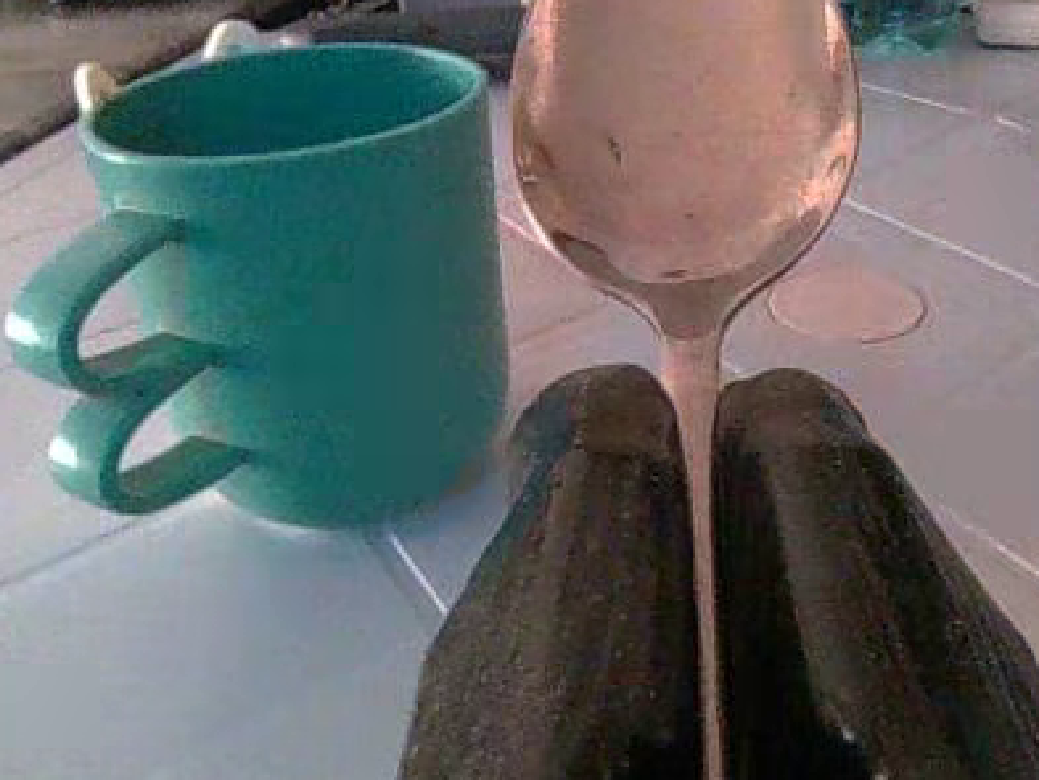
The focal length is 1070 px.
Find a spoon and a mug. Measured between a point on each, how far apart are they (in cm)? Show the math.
Spoon: pixel (688, 78), depth ≈ 12.4 cm
Mug: pixel (302, 273), depth ≈ 18.8 cm
Gap in the image plane ≈ 6.5 cm
Depth gap = 18.8 - 12.4 = 6.4 cm
Distance = sqrt(gap in the image plane^2 + depth gap^2) = sqrt(6.5^2 + 6.4^2) = 9.1 cm
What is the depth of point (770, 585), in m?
0.07
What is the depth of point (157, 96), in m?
0.22
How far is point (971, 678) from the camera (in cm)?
6.1
